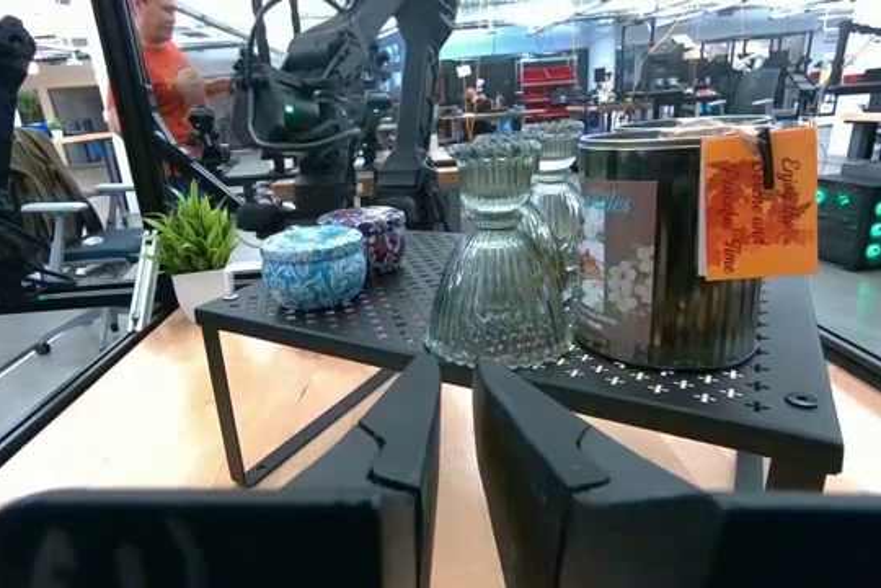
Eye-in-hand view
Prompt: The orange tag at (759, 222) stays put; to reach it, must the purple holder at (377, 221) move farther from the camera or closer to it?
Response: closer

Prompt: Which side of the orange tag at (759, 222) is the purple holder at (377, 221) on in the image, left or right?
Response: left

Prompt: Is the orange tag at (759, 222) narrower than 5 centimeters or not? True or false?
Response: True.

